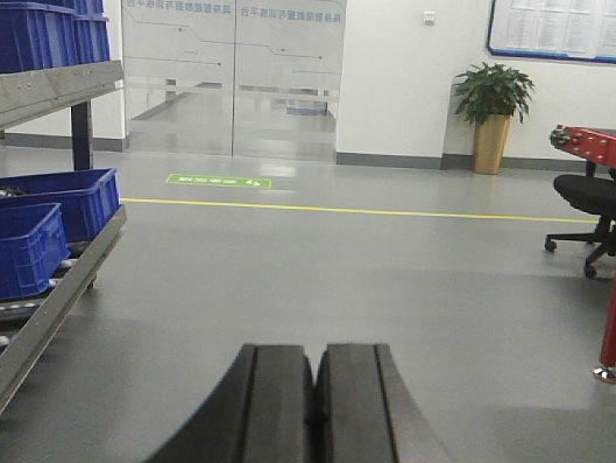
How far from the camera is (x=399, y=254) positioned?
2.90 meters

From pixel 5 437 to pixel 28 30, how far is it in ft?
3.27

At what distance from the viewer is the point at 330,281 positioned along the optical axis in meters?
2.52

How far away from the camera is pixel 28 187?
6.880ft

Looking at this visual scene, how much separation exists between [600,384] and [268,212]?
207.1cm

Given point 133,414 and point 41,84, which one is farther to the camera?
point 133,414

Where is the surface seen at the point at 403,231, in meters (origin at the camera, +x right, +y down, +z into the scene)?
(0.548, -0.001, 3.272)

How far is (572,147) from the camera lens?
2.15 metres

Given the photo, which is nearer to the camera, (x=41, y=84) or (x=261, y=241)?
(x=41, y=84)

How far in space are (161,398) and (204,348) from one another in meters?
0.29

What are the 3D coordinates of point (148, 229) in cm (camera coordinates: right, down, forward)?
(-84.9, -1.3, 304.2)

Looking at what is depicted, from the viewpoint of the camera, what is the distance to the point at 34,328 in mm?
1301

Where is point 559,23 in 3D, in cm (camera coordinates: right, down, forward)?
(220.0, -181.6, 498.9)

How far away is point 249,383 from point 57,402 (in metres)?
1.71

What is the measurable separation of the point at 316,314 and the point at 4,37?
54.89 inches

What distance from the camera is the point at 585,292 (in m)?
2.61

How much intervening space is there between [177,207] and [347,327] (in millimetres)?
1699

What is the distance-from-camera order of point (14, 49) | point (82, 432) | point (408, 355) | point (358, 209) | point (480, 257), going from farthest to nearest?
point (358, 209) → point (480, 257) → point (408, 355) → point (82, 432) → point (14, 49)

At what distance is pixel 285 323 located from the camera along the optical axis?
212.1 cm

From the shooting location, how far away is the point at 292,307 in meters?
2.25

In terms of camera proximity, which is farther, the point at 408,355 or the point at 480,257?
the point at 480,257

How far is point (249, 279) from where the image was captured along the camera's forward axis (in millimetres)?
2492

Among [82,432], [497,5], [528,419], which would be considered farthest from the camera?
[497,5]
